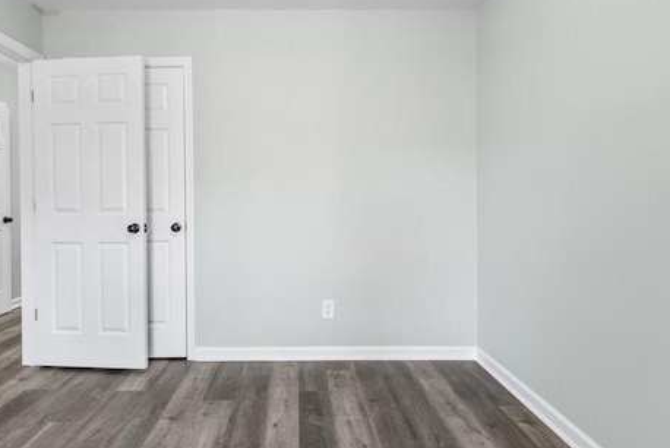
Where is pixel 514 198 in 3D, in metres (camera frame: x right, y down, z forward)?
(1.03, -0.16, 2.47)

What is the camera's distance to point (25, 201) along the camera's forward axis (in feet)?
8.33

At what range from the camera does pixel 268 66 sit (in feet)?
8.95

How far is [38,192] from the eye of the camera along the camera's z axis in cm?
252

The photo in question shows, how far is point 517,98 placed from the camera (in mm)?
2394

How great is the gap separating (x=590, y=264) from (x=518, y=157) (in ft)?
2.53

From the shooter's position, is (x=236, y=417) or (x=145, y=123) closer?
(x=236, y=417)

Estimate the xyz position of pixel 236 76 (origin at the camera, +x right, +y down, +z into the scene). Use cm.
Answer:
(-70, -104, 271)

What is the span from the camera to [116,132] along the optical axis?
2512 mm

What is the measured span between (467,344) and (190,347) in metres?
1.94

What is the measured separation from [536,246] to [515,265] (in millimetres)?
247

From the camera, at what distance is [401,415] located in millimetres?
2201

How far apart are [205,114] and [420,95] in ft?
4.98

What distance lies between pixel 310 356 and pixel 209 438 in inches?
41.9

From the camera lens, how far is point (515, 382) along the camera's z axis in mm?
2480

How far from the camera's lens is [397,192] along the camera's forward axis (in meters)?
2.89

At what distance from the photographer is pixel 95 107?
2488mm

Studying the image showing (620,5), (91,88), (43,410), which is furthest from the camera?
(91,88)

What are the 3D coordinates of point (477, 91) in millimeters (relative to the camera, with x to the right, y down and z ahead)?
(981, -937, 2881)

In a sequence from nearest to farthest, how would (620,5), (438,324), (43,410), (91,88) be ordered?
(620,5) < (43,410) < (91,88) < (438,324)

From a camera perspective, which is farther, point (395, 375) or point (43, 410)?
point (395, 375)

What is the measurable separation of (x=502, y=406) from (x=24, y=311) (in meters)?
3.06
